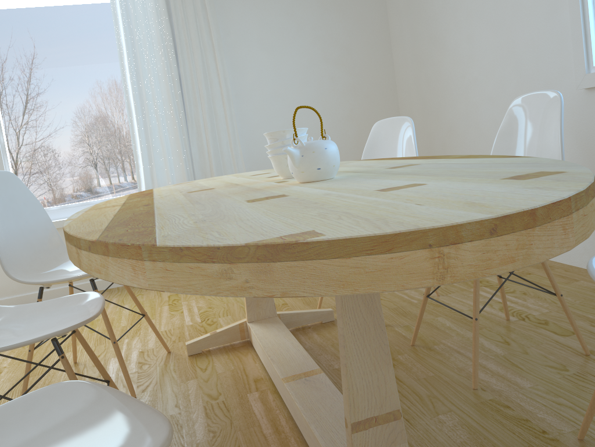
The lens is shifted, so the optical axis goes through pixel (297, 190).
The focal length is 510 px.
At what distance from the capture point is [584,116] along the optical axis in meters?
2.48

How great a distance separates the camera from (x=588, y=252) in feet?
8.49

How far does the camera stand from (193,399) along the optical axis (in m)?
1.81

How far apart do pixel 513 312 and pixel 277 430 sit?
1.19 meters

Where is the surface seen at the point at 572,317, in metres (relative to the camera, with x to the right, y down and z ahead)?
(0.93, 0.42, 1.73)

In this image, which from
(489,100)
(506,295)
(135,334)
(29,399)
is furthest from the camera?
(489,100)

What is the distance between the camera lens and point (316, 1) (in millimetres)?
4011

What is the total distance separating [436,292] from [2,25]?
3.30 m

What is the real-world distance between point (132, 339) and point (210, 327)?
0.39m

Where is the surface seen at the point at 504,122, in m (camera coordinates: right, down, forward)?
(0.80, -0.26, 1.99)

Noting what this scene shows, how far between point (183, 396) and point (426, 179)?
4.22 feet

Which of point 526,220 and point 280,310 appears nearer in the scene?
point 526,220

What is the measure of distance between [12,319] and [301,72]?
9.73ft

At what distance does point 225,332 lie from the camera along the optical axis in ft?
7.40

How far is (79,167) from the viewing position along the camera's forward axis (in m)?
3.69

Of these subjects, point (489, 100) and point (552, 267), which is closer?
point (552, 267)

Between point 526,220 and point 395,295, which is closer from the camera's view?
point 526,220

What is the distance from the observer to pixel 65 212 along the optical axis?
12.0ft

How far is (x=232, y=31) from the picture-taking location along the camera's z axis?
385 centimetres

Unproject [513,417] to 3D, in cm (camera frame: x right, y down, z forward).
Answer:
(60, 63, 143)

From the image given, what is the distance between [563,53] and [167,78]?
249cm

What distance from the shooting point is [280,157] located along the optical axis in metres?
1.67

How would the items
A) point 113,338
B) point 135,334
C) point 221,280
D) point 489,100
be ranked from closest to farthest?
point 221,280 → point 113,338 → point 135,334 → point 489,100
